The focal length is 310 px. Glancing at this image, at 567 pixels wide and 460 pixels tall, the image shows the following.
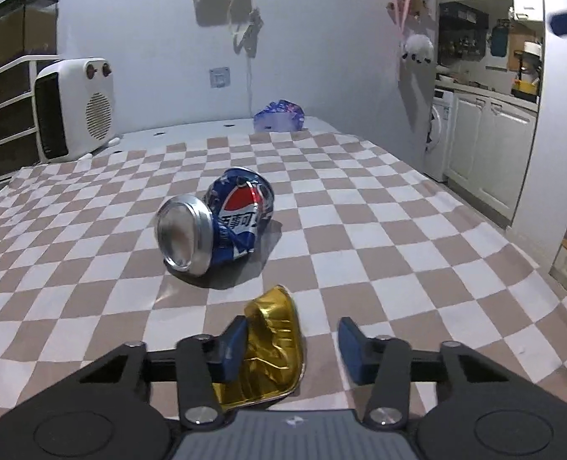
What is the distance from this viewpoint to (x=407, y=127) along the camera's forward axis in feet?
3.038

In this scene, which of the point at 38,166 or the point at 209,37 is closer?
the point at 38,166

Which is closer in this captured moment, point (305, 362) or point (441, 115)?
point (305, 362)

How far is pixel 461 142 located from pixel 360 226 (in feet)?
7.795

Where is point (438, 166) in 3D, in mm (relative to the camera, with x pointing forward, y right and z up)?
(2439, 1337, 573)

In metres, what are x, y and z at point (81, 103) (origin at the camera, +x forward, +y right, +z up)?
(0.517, -0.424, 0.273)

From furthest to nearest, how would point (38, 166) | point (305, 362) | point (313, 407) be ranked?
point (38, 166), point (305, 362), point (313, 407)

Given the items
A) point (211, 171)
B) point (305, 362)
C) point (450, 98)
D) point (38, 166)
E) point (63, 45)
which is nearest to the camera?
point (305, 362)

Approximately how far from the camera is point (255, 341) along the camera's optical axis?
148 millimetres

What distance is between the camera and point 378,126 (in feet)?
2.999

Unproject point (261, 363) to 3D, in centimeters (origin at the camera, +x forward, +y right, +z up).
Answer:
(13.9, -1.1, -6.3)

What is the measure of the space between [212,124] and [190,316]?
0.697 meters

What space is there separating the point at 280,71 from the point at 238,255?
29.38 inches

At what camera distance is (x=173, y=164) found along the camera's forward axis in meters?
0.469

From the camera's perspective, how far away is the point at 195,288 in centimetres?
21.3

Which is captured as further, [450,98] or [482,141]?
[450,98]

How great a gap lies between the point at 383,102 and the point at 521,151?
53.04 inches

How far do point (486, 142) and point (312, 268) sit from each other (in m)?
2.244

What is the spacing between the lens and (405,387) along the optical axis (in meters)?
0.067

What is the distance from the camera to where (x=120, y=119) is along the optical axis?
0.789 m

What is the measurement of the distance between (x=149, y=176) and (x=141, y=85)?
0.515 metres

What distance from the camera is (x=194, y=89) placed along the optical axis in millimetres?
790

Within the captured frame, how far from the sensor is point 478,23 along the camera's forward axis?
191.1cm
